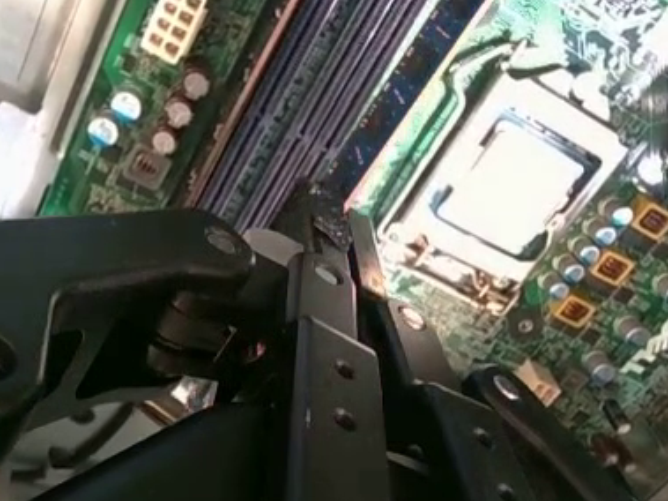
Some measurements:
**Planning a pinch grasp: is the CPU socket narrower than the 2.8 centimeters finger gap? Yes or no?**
No

